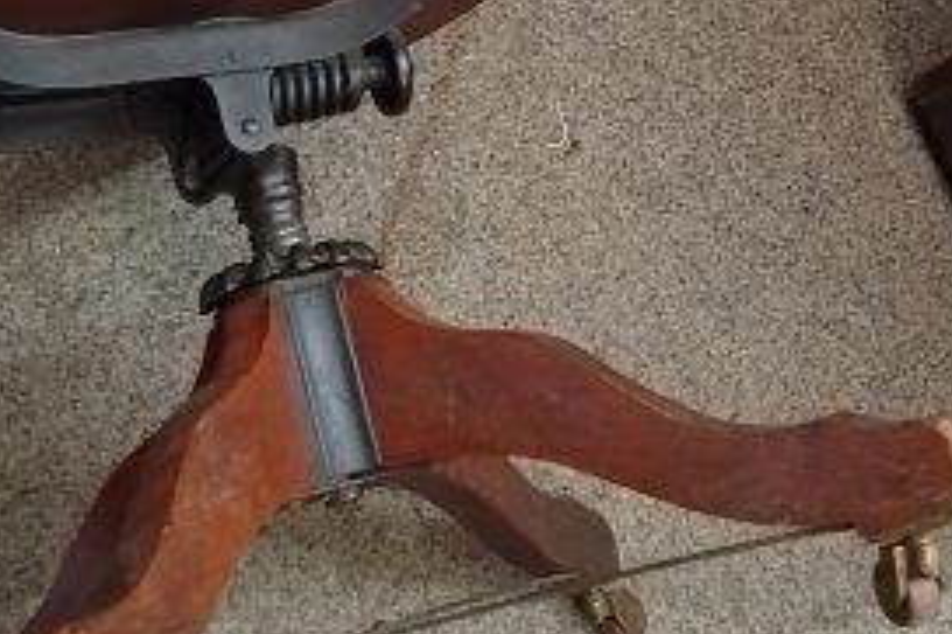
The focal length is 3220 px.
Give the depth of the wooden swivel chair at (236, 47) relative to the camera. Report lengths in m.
1.699 meters.
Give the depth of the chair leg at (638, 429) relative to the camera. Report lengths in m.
1.707 meters.
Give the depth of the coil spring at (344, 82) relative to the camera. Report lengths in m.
1.744 meters.
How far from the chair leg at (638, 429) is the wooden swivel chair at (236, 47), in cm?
29.4 centimeters.
